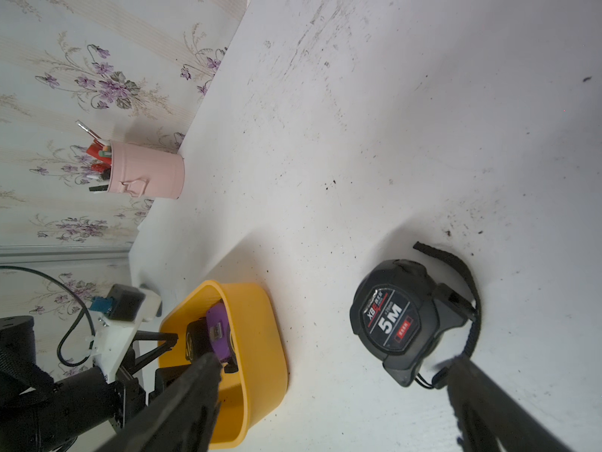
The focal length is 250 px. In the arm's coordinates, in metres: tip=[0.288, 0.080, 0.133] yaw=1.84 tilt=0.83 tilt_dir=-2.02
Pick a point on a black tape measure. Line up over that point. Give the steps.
Black tape measure: pixel (403, 311)
Where the gripper would land: (419, 313)
Offset right in the image ≈ -0.010 m
Offset up in the image ≈ 0.000 m
Image right, in the arm's axes = (cos(yaw), sin(yaw)) = (cos(1.84), sin(1.84)) = (-0.266, 0.964)
Image up, in the arm's axes = (-sin(yaw), cos(yaw)) = (-0.964, -0.266)
Move = offset right × image right + offset up × image up = -0.010 × (-0.266, 0.964) + 0.000 × (-0.964, -0.266) = (0.003, -0.010) m
Goal = tip + move = (0.288, 0.080) + (0.003, -0.010) = (0.291, 0.070) m
Length of the move = √(0.003² + (-0.010)²) = 0.010 m
Lined up before moving (within 0.02 m)? 0.010 < 0.02, so yes
